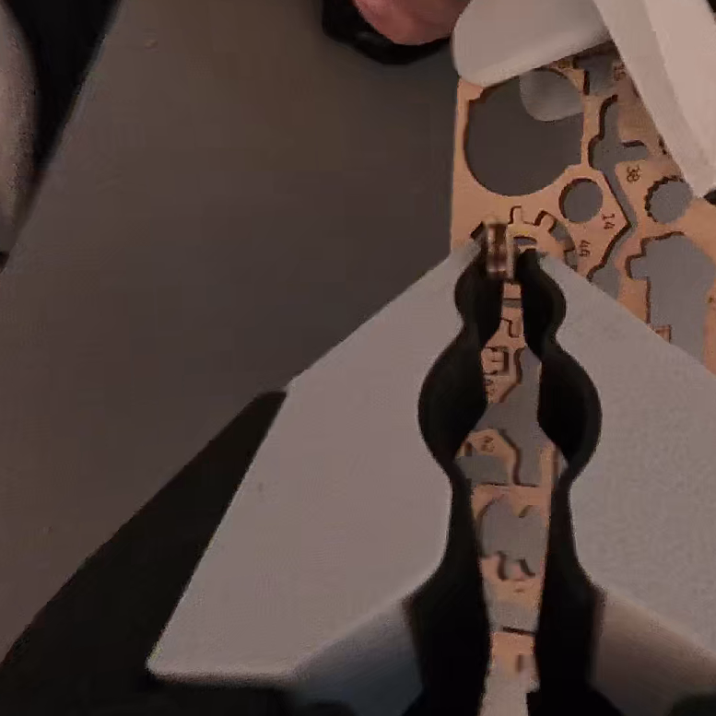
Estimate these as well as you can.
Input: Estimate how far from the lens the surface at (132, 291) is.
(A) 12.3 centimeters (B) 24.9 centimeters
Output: (B)
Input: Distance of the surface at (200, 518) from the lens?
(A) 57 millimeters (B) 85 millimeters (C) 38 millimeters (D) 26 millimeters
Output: (B)
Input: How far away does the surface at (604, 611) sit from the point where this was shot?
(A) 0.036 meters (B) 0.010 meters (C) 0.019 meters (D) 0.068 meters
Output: (D)
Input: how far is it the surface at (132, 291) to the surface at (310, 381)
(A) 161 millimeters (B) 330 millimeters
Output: (A)
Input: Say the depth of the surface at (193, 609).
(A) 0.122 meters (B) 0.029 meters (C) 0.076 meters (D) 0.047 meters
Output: (C)
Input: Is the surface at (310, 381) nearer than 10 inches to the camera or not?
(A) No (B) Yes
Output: (B)
